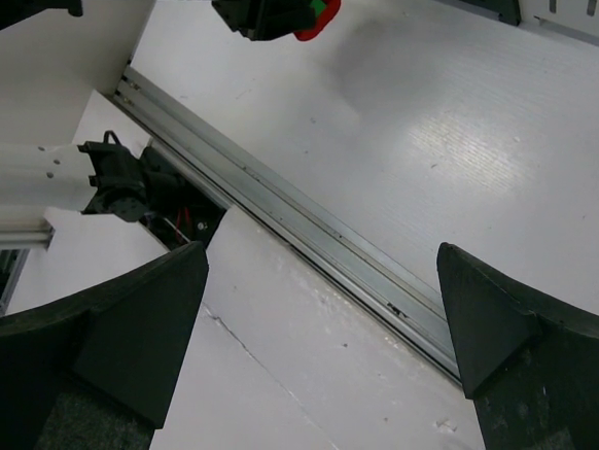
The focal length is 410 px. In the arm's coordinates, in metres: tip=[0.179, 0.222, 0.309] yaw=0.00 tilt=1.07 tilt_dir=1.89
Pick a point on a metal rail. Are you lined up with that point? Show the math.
Metal rail: pixel (308, 229)
Spot straight below the gripper: (477, 248)
Gap right in the picture: about -0.202 m
Gap up in the picture: about 0.023 m
Picture right, in the arm's axes = (cos(yaw), sin(yaw)) = (cos(0.00), sin(0.00)) = (1.000, 0.000)
Picture up, in the arm's axes = (-sin(yaw), cos(yaw)) = (0.000, 1.000)
Move = gap right * picture right + gap up * picture up = -0.202 * (1.000, 0.000) + 0.023 * (0.000, 1.000) = (-0.202, 0.023) m
Goal = tip + move = (0.179, 0.222) + (-0.202, 0.023) = (-0.023, 0.245) m
Distance to move = sqrt((-0.202)^2 + 0.023^2) = 0.203 m
Lined up (within 0.02 m)? 0.203 >= 0.02, so no
